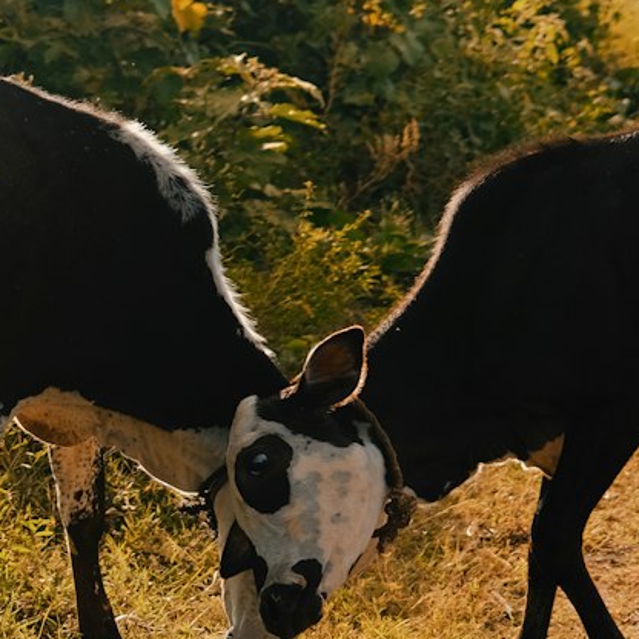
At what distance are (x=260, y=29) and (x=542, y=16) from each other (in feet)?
9.79

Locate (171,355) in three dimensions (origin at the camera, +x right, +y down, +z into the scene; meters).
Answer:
(-0.41, 0.10, 4.79)

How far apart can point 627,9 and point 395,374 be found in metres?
10.2

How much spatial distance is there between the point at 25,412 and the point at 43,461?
1.15m

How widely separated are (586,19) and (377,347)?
8.03m

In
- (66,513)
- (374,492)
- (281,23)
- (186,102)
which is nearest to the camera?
(374,492)

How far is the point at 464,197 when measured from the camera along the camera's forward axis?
481cm

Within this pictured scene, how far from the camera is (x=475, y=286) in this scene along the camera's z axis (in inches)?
189

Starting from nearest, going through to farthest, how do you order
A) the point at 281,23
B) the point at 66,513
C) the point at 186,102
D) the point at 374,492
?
the point at 374,492, the point at 66,513, the point at 186,102, the point at 281,23

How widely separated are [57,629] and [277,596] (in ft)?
3.78

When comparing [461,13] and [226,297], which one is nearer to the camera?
[226,297]

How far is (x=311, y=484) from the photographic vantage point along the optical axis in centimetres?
432

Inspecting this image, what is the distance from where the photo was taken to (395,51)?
362 inches

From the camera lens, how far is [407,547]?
6.02 metres

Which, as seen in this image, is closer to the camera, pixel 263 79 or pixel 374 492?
pixel 374 492

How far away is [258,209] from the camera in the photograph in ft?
24.8

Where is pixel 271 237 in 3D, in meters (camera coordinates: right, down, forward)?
(-0.22, -0.37, 7.62)

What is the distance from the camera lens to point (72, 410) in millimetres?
4996

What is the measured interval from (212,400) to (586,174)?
4.01 feet

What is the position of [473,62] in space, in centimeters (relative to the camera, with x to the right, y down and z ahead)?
(91, -151, 1007)

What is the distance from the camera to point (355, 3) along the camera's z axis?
30.7ft

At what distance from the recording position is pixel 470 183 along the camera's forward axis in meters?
4.81
